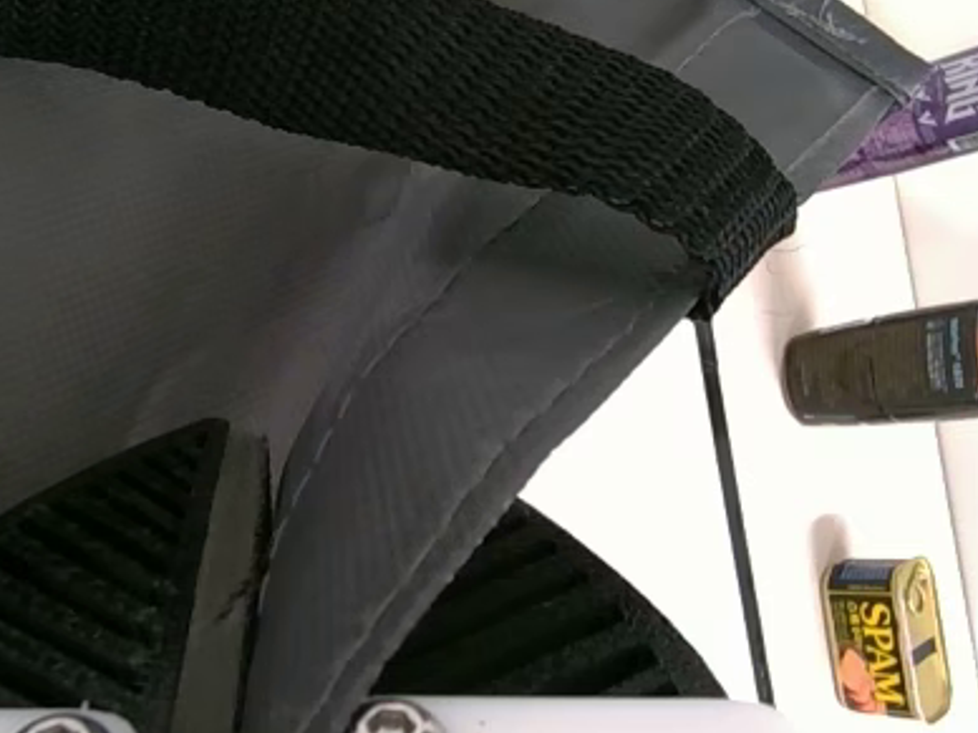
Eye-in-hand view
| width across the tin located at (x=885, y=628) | 2.6 in. |
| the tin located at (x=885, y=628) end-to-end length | 3.6 in. |
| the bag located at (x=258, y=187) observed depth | 8.7 in. |
